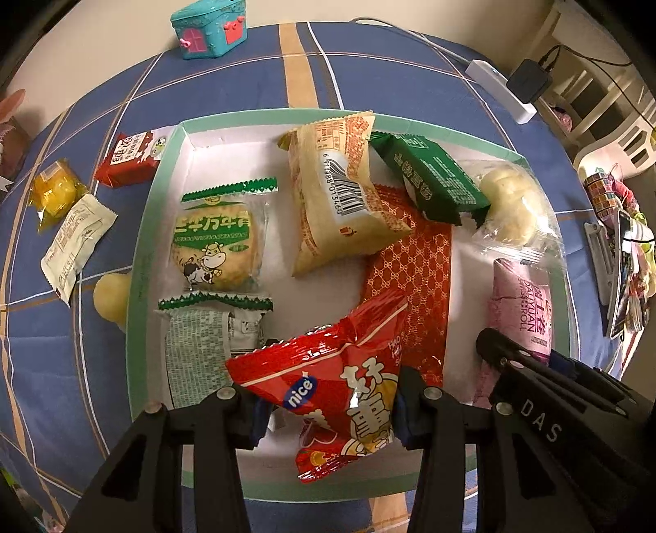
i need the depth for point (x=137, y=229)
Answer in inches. Close to 5.6 in.
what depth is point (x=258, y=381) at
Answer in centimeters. The depth is 7.3 cm.
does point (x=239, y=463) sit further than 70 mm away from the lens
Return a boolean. true
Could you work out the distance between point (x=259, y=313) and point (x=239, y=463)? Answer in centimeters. Best guess: 9.6 cm.
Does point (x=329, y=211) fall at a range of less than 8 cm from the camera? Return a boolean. false
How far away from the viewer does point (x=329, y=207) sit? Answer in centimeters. It's 11.3 cm away.
